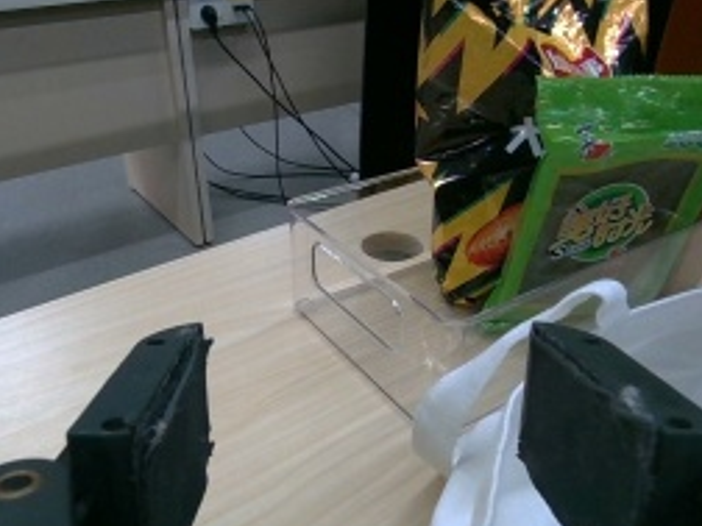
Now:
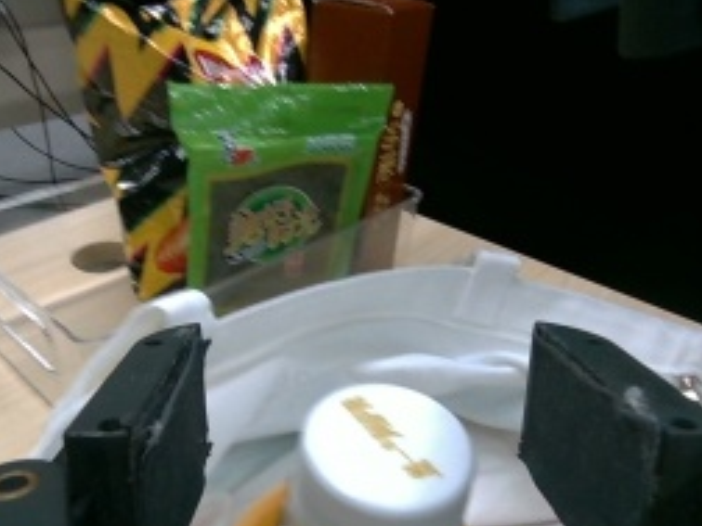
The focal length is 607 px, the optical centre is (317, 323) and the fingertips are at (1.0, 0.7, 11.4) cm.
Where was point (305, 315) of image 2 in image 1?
[683, 316]
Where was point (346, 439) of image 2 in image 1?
out of view
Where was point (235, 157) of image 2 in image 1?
[591, 151]
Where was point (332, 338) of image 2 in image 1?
[691, 344]
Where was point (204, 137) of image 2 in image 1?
[567, 131]
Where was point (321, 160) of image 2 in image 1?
[676, 156]
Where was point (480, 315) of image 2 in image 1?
out of view
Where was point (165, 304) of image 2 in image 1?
[597, 289]
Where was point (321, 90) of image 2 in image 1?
[696, 82]
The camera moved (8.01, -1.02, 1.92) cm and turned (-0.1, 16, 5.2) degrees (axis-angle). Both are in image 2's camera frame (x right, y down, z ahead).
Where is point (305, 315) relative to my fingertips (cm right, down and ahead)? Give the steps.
Same point in image 1: (683, 316)
Lens distortion: small
Corrected for the turn = (683, 316) rotated by (0.1, -16, -5.2) degrees = (479, 294)
Shift in x = 479 - 305 = 174 px
Pixels from centre = 479 - 317 = 162 px
Depth = (focal length × move right - pixels from centre × move ahead) / shift = (607 × 8.01 - 162 × 1.92) / 174 = (4862.07 - 311.04) / 174 = 4551.03 / 174 = 26.2 cm
Right of the camera = (x - centre x) × depth / focal length = (305 - 317) × 26.2 / 607 = -0.5 cm
Down from the camera = (y - centre y) × depth / focal length = (315 - 323) × 26.2 / 607 = -0.3 cm
Offset = (right, down, depth) - fingertips = (-0.5, -0.3, 26.2) - (1.0, 0.7, 11.4) = (-1.5, -1.0, 14.8) cm
Between the fingers? no
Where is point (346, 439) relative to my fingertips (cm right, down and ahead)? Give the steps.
Same point in image 1: out of view, so can't triangulate
Depth ≈ 12.0 cm
Right of the camera = (x - centre x) × depth / focal length = (346 - 317) × 12.0 / 607 = 0.6 cm
Down from the camera = (y - centre y) × depth / focal length = (439 - 323) × 12.0 / 607 = 2.3 cm
Offset = (right, down, depth) - fingertips = (0.6, 2.3, 12.0) - (1.0, 0.7, 11.4) = (-0.4, 1.6, 0.6) cm
Between the fingers? maybe
